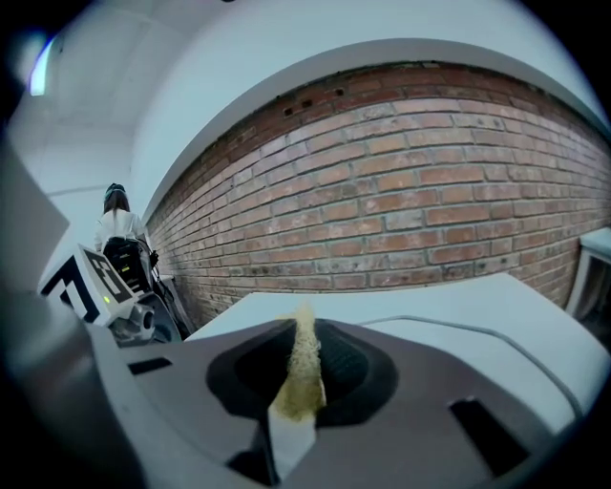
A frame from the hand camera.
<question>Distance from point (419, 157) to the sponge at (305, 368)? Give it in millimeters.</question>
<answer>The distance is about 521mm.</answer>
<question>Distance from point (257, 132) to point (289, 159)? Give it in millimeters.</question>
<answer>The distance is about 208mm.</answer>
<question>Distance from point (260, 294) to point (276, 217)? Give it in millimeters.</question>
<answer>The distance is about 281mm.</answer>
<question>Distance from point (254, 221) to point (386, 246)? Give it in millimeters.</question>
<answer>The distance is about 490mm.</answer>
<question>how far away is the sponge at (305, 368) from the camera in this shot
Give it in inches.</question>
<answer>Around 4in.</answer>
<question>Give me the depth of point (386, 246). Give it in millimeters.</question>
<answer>402mm or so.</answer>
